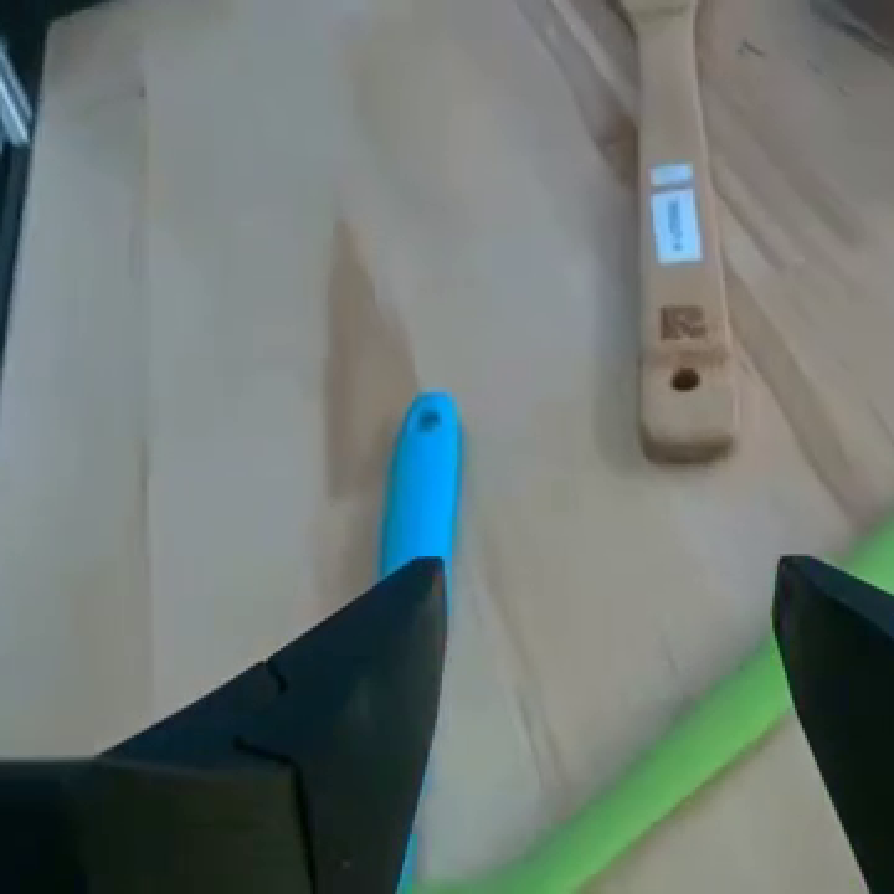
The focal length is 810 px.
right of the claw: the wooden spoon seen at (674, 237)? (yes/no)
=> yes
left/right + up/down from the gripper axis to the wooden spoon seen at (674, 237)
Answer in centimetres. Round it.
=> The gripper should go 3 cm to the right and 3 cm up.
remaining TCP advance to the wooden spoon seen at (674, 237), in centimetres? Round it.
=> 14 cm along the approach axis.
